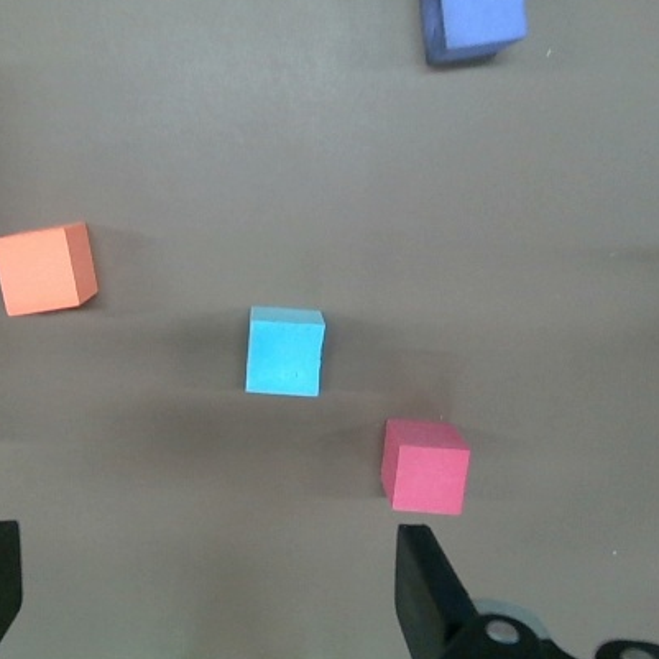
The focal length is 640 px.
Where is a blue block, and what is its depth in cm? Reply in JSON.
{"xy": [285, 355], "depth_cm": 50.8}
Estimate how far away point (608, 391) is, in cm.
56.9
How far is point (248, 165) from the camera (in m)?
0.540
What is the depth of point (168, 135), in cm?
53.7
